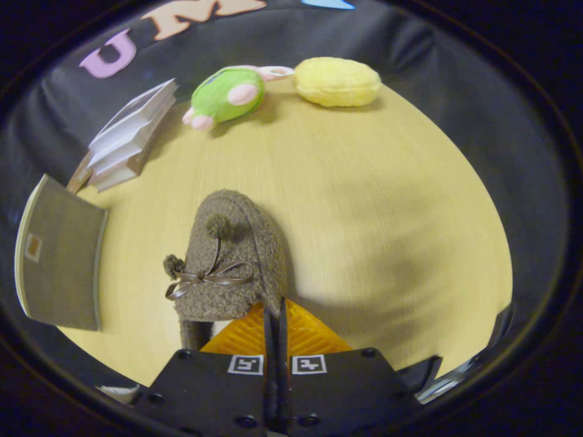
Query: Distance from camera to the point at (x=272, y=211): does it exceed 100mm? (yes/no)
Result: yes
Query: How far from the camera would you say the point at (x=209, y=157) is? Roughly is fine.
Result: roughly 293mm
Query: Distance of the point at (x=416, y=113) from the lens? Roughly is fine.
Result: roughly 294mm
Query: From this vantage point, how far off is the point at (x=388, y=236)? Roughly is fine.
Result: roughly 211mm
